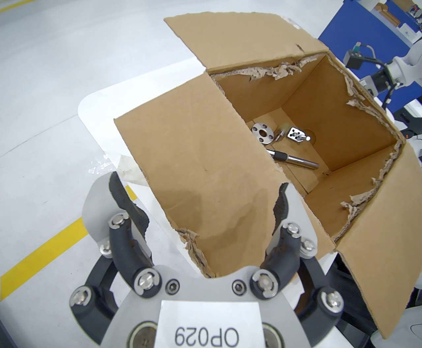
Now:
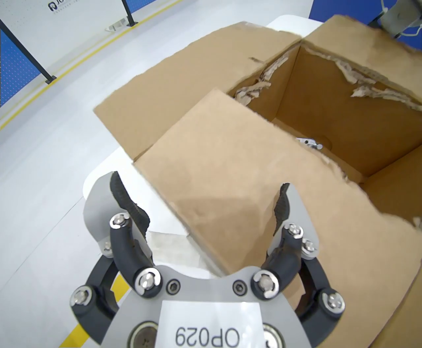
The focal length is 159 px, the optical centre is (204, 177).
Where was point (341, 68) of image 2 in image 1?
[346, 82]
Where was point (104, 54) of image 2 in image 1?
out of view
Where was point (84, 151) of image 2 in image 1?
[49, 83]
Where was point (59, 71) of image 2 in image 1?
out of view
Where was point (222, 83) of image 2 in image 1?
[274, 51]
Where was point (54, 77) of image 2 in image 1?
out of view
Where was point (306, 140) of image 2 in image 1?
[298, 132]
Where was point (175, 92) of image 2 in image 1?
[238, 40]
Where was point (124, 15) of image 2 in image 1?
out of view
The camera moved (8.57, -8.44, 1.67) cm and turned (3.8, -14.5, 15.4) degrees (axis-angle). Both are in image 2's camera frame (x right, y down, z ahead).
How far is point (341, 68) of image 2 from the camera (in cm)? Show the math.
In image 1: (346, 82)
Lens distortion: too large to triangulate
Depth by eye ≈ 19.7 cm
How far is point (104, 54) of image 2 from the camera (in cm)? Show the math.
In image 1: out of view, so can't triangulate
Depth by eye ≈ 188.6 cm
